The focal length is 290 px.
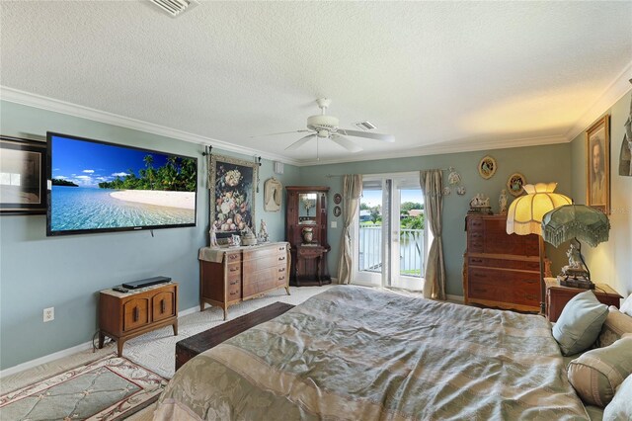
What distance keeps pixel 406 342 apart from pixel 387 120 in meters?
2.48

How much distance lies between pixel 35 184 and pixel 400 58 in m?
3.40

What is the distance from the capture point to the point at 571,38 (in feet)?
5.72

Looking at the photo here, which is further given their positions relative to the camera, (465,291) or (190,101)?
(465,291)

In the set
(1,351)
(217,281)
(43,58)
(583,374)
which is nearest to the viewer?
(583,374)

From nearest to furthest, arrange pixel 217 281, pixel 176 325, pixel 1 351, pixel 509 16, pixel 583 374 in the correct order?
pixel 583 374
pixel 509 16
pixel 1 351
pixel 176 325
pixel 217 281

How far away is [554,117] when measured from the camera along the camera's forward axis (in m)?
3.22

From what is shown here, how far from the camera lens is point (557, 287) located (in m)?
2.45

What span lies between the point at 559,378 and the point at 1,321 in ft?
13.6

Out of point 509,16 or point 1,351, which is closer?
point 509,16

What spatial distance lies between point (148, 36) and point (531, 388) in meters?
2.79

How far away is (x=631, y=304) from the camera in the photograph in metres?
1.72

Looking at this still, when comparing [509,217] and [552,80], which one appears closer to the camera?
[552,80]

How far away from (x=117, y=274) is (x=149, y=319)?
2.27 feet

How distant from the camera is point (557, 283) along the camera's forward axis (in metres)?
2.61

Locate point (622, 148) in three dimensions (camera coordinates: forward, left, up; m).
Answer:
(2.07, -2.22, 0.45)

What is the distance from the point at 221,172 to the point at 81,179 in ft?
6.09

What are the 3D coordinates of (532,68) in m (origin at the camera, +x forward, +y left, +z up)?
(2.12, -1.61, 1.05)

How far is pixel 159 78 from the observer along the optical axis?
233cm

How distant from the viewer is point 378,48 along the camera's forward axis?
1880 mm

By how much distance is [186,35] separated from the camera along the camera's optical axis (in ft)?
5.75

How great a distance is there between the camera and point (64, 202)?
281 cm

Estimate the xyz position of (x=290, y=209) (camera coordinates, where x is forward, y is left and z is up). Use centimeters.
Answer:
(574, 51, 3)
